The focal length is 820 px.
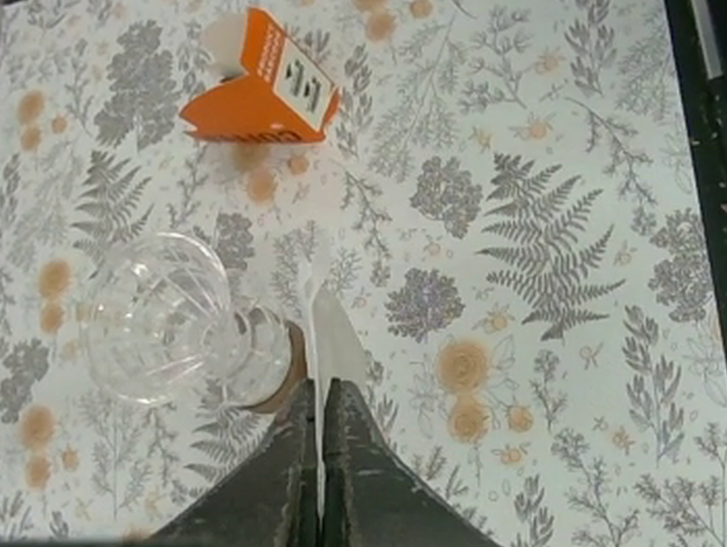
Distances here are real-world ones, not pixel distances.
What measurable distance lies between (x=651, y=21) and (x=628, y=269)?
19.8cm

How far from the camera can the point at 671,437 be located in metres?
0.540

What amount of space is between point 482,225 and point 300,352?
0.596 ft

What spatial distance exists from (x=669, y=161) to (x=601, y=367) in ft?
0.518

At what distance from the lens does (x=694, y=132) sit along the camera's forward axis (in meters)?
0.605

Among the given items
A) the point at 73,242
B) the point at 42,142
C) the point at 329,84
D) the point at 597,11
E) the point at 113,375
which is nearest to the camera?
the point at 113,375

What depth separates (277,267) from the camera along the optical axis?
69.8 cm

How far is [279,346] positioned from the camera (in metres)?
0.535

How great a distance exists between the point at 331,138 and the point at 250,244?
11.7 cm

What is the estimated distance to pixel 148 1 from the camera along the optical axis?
2.822 feet

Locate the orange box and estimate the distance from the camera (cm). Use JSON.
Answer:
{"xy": [264, 82], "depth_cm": 62.1}

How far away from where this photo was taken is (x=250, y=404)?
1.785 feet

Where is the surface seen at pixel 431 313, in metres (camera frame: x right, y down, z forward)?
(0.052, 0.031, 0.631)

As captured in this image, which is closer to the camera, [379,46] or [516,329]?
[516,329]

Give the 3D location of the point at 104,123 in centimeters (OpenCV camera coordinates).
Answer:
(-26.7, -15.4, 83.2)

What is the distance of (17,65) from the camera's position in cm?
91.5

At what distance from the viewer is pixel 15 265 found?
2.696 feet

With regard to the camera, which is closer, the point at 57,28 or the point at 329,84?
the point at 329,84
